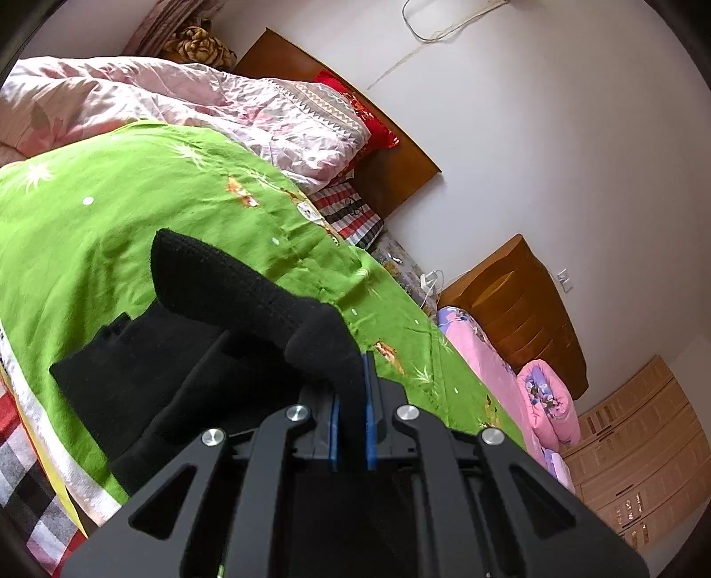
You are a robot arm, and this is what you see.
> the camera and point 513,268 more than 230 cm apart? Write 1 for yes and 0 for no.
0
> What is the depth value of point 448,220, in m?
1.589 m
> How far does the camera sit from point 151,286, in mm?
164 mm
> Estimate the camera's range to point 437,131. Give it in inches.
53.5 in
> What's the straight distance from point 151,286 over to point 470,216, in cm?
170.4 cm
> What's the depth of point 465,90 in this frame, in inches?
47.0 in
